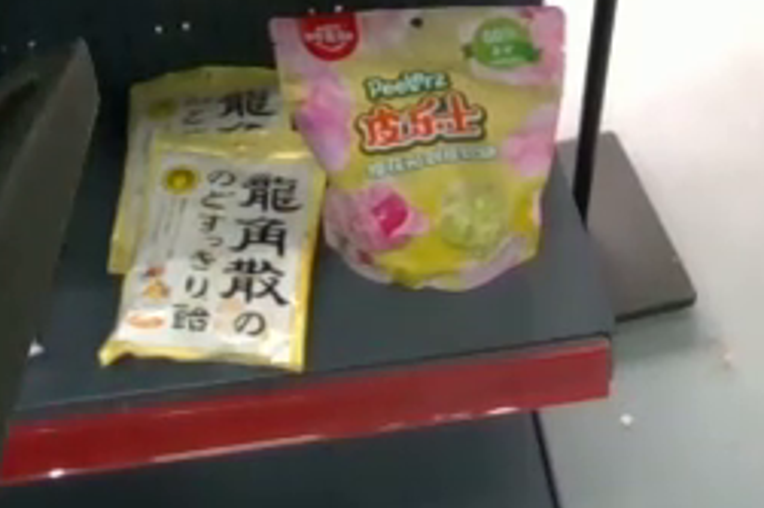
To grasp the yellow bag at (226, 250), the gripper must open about 11.9 cm.
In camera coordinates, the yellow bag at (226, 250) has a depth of 69.5 cm.
